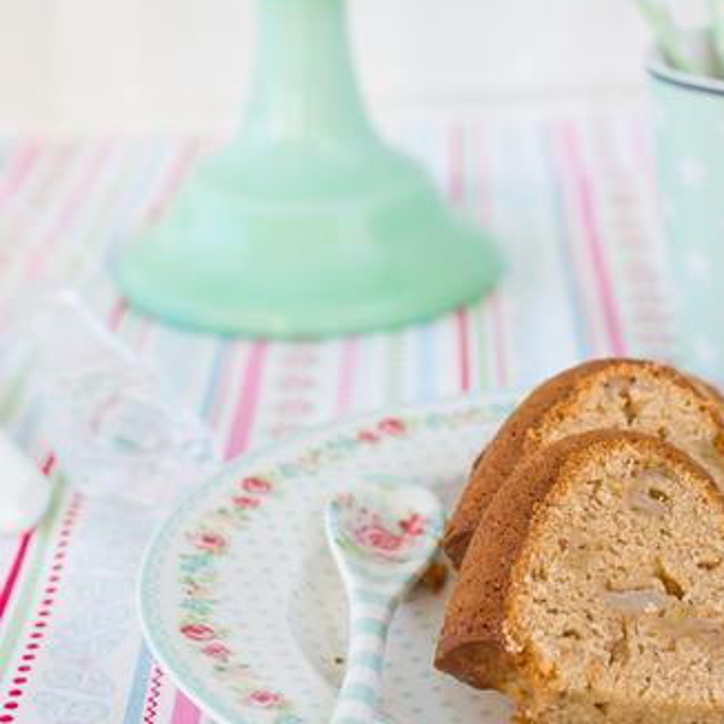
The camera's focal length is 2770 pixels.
How far does the camera sit from the clear glass object (centimeters)? Digits only.
78
What's the as-the-crow-flies distance from the slice of bundt cake @ (618, 596) to the clear glass object @ (109, 409) (centimeters)? Digits only.
23
